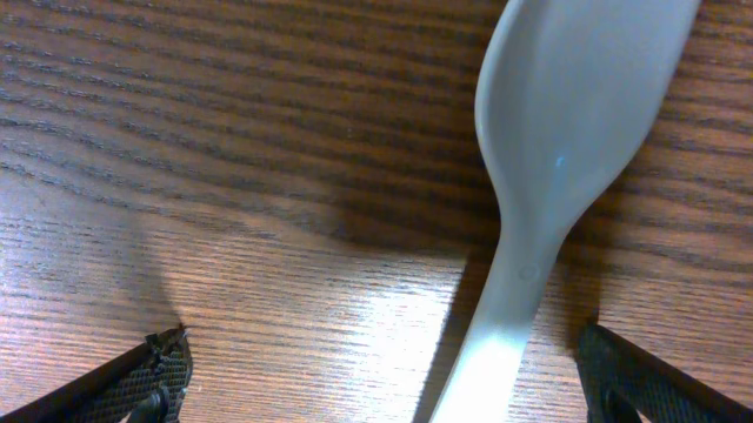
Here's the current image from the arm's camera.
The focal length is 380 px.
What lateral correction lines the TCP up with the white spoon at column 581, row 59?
That's 0.036 meters to the right.
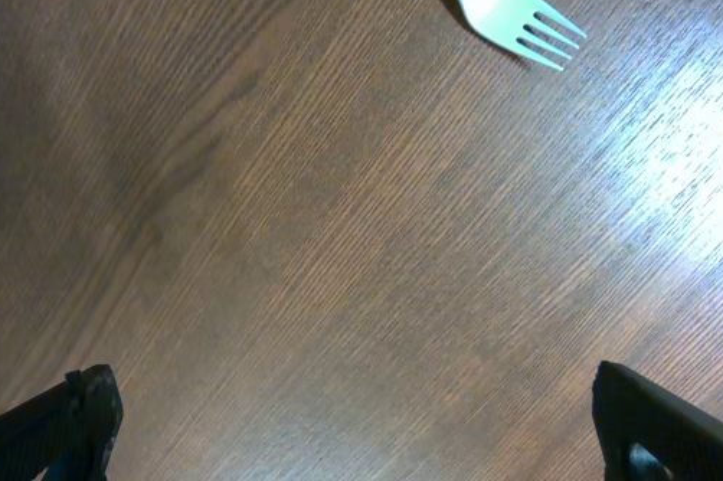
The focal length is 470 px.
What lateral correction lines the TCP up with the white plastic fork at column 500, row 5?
That's 0.067 meters to the right.
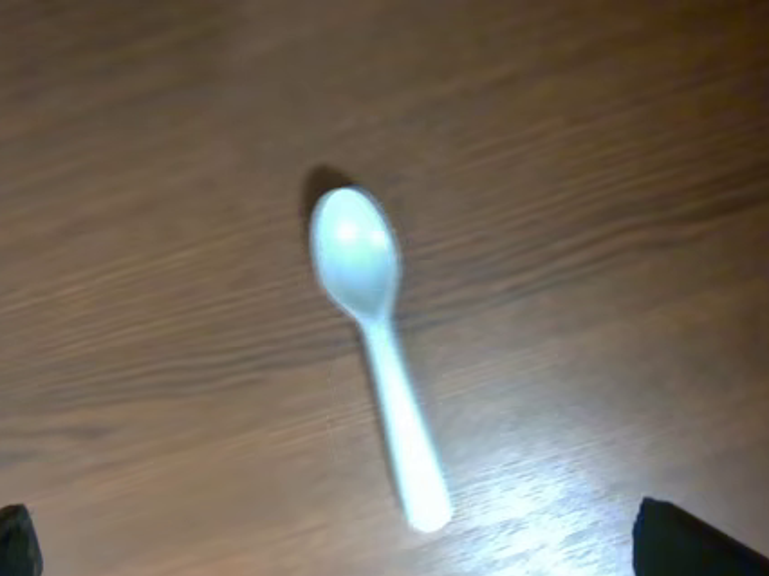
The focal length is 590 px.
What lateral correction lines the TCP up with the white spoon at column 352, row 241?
That's 0.012 meters to the right.
